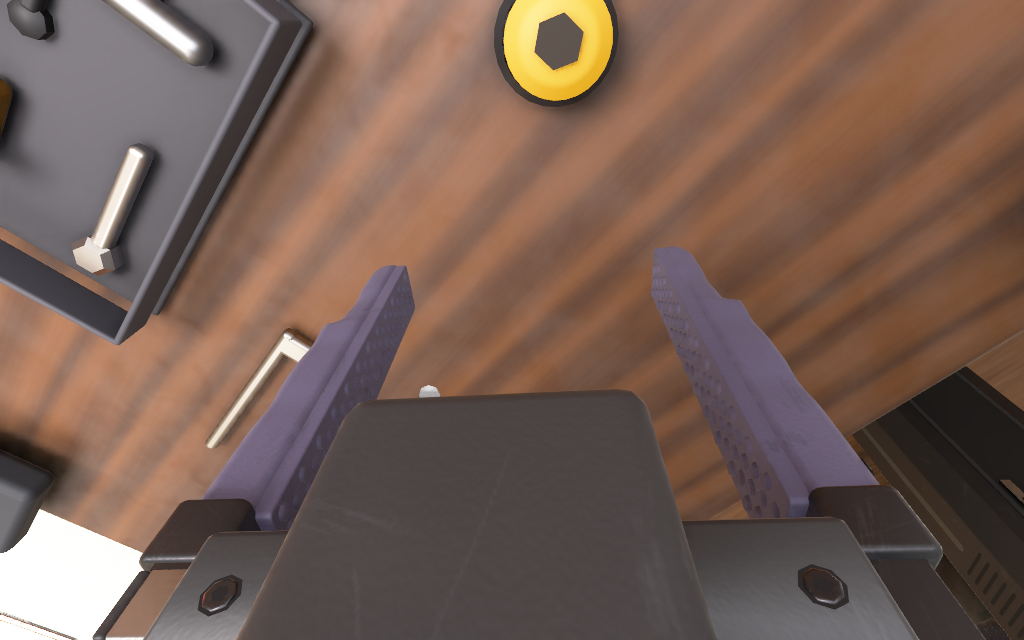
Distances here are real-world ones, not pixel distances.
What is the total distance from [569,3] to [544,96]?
0.123 feet

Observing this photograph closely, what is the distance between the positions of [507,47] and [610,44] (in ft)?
0.149

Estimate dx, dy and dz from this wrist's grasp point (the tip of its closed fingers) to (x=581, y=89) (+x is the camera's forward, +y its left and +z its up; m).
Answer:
(0.059, -0.026, 0.092)

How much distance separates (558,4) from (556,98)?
37mm

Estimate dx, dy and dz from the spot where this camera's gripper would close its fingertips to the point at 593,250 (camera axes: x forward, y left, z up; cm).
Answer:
(13.5, -4.4, 2.9)

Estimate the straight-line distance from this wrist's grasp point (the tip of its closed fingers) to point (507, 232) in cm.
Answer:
13.7

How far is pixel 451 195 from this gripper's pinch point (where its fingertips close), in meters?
0.140

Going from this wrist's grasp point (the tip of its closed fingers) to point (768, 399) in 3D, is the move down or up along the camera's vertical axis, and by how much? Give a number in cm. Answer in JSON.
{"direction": "down", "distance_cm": 2.9}

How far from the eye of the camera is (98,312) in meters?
0.304

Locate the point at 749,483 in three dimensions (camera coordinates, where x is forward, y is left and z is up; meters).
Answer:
(0.089, -0.042, -0.029)

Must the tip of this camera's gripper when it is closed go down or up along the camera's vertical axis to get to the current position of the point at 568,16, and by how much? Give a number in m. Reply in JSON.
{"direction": "up", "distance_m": 0.113}

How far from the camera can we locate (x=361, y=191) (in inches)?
11.39

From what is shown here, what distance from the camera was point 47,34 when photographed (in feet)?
0.805

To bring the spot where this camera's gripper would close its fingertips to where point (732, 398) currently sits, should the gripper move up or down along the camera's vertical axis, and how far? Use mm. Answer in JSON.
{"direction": "down", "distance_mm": 29}

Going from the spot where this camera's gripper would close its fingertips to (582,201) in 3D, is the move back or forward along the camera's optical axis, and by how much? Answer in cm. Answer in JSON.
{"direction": "forward", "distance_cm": 12.0}

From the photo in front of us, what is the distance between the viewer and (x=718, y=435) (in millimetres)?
105

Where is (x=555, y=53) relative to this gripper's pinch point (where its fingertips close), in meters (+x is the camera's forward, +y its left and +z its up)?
(0.046, -0.013, 0.101)

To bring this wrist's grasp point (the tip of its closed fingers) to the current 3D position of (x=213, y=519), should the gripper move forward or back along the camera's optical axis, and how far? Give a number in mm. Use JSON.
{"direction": "back", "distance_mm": 91}

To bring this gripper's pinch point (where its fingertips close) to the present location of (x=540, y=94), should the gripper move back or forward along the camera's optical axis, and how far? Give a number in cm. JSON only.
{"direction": "forward", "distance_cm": 6.1}

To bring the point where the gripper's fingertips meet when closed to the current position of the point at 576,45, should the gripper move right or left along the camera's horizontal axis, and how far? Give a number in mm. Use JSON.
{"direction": "right", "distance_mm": 22}
